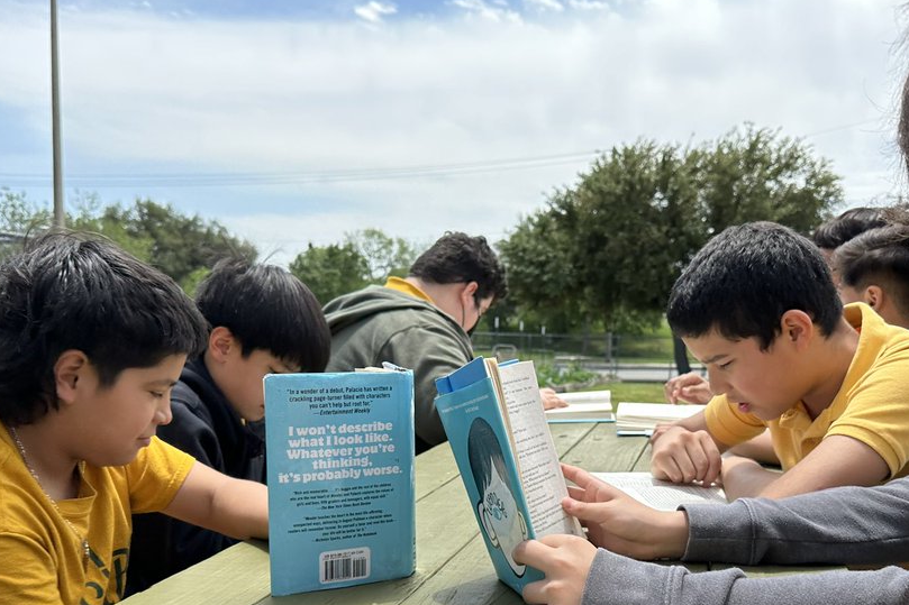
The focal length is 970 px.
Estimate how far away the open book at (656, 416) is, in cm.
355.7
